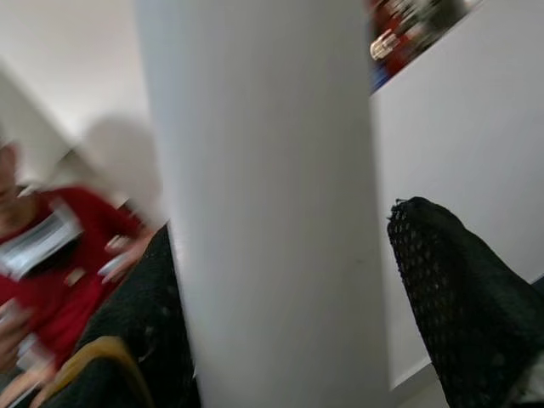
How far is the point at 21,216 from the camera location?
879 millimetres

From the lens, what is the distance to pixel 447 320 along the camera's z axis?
0.213 feet

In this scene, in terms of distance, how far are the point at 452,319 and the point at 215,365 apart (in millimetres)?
44

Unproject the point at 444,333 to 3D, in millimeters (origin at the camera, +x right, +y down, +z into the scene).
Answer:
(33, 26, 66)

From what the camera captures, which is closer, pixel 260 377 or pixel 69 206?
pixel 260 377

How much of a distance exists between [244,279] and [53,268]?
1041 mm

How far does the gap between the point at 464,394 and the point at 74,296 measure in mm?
1030

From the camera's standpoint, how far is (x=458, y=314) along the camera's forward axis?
62 millimetres

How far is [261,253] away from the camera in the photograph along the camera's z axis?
56 millimetres

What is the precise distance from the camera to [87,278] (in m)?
0.913

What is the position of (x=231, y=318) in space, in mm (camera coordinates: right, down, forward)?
(-7, 19, 57)

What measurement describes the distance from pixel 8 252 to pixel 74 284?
0.580 feet

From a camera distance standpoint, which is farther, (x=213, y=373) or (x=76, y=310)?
(x=76, y=310)

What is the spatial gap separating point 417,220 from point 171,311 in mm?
56

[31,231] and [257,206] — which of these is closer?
[257,206]

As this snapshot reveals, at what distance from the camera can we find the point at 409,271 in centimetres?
8.1

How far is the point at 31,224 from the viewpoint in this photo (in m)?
0.902

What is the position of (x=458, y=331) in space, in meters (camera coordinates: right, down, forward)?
(0.034, 0.024, 0.062)

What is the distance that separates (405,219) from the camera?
0.275 feet

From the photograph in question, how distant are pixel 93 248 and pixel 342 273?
1012 millimetres

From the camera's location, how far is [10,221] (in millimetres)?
870
